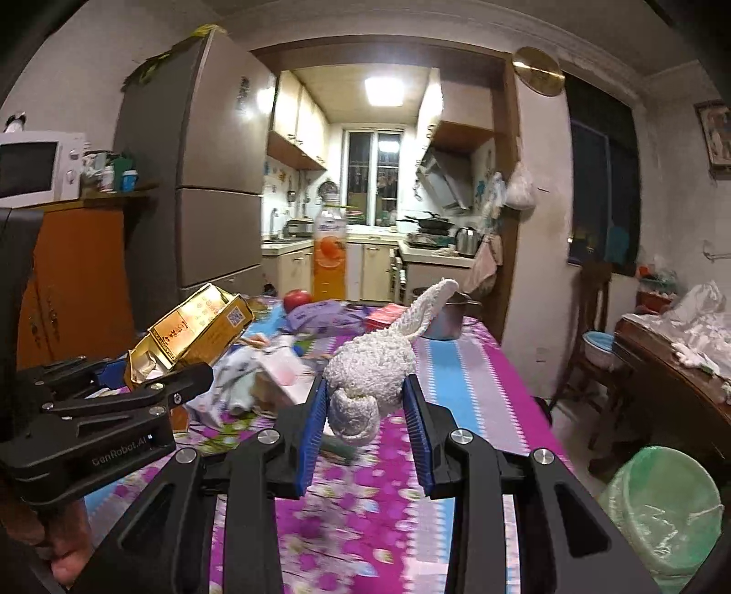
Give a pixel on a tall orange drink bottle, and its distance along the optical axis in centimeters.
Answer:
[330, 256], 59.0 centimeters

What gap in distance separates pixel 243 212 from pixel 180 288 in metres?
0.439

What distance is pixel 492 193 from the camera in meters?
1.331

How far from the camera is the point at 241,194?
999 millimetres

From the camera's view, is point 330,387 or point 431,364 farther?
point 431,364

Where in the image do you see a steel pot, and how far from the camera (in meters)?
(446, 320), 0.578 meters

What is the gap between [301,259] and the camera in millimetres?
2084

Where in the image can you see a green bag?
[663,507]

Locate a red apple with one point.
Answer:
(296, 299)

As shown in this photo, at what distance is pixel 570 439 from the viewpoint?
1102 millimetres

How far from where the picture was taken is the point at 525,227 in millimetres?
1230

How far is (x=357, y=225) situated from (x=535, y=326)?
2.618 m

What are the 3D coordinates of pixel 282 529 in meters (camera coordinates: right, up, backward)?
(-0.073, -0.191, -0.185)

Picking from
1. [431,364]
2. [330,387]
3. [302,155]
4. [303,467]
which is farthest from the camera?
[302,155]

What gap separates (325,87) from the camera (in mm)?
1977

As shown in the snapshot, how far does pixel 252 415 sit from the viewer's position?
0.316 meters

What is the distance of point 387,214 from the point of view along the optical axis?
11.209ft

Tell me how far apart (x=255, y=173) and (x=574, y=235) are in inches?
66.89

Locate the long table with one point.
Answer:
(462, 366)

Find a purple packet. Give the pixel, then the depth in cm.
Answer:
(321, 319), 54.8 cm

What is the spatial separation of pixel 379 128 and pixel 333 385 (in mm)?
3711

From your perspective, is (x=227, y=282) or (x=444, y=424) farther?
(x=227, y=282)

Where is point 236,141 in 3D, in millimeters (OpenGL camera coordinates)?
(-508, 674, -877)
